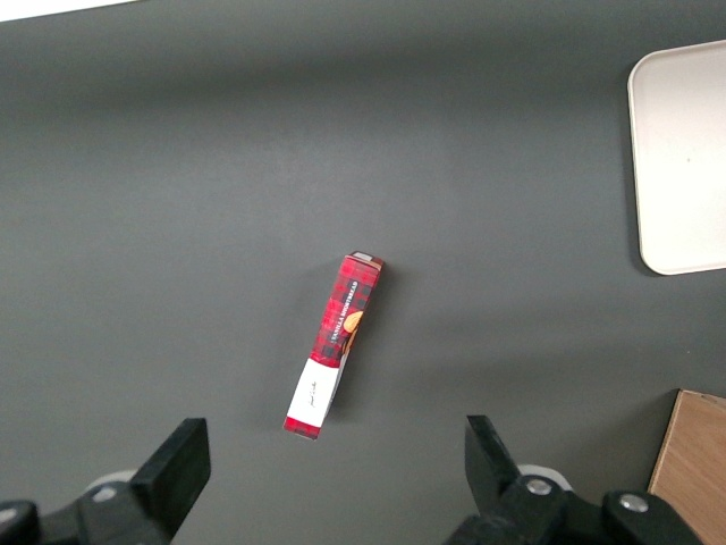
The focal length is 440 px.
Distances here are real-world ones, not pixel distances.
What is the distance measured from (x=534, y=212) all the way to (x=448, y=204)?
10.8cm

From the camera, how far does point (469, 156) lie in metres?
0.55

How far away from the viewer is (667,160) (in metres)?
0.54

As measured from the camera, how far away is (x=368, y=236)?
560mm

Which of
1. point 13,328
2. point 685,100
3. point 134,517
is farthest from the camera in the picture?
point 13,328

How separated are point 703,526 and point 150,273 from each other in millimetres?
734

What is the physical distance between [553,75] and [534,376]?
0.38m

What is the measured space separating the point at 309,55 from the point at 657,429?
652 millimetres

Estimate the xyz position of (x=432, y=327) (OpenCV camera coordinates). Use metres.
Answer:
(0.086, 0.063, 0.569)

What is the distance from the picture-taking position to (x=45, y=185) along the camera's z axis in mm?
569

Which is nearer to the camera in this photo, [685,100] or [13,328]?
[685,100]

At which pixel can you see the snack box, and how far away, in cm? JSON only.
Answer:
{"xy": [332, 345], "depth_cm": 49.2}

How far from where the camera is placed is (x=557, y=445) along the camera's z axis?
0.58 metres

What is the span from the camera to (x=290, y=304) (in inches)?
22.59

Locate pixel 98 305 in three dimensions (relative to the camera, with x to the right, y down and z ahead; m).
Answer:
(-0.357, 0.037, 0.582)

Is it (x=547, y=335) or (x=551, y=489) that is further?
(x=547, y=335)

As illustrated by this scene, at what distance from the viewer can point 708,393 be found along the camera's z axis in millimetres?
562

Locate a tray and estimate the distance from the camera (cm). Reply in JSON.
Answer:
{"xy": [686, 158], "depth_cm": 53.8}

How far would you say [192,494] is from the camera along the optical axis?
127mm
